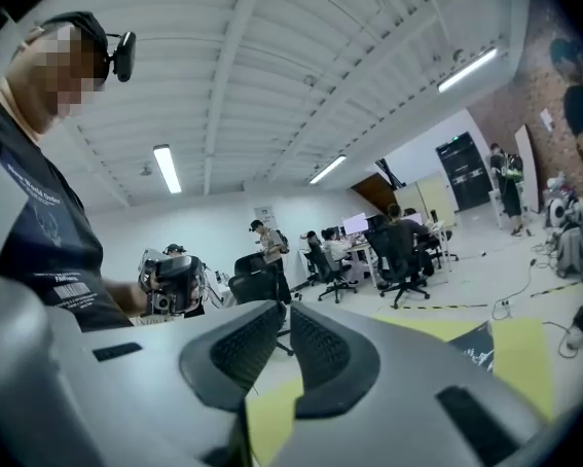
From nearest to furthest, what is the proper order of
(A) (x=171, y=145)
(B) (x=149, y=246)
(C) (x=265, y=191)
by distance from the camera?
(A) (x=171, y=145) → (B) (x=149, y=246) → (C) (x=265, y=191)

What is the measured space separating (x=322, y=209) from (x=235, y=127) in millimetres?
3442

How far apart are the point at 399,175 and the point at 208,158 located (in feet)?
23.843

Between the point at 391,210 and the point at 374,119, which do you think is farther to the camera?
the point at 374,119

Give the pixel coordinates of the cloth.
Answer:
(478,348)

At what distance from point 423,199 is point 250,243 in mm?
5663

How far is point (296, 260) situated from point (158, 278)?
368.2cm

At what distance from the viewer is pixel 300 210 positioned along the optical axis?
4.293 m

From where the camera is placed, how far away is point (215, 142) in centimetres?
204.1

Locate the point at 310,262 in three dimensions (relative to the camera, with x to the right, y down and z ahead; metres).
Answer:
(0.470, 0.739, 3.877)

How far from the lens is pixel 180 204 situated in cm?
288.4

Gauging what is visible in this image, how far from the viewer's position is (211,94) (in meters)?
1.230

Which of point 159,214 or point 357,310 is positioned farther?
point 159,214

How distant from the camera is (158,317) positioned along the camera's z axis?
8.55 inches

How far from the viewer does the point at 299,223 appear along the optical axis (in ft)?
13.669

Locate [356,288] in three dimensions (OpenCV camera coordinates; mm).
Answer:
(1197, 1013, 2694)

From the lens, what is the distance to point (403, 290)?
5.595ft

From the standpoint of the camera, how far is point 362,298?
221.5 centimetres
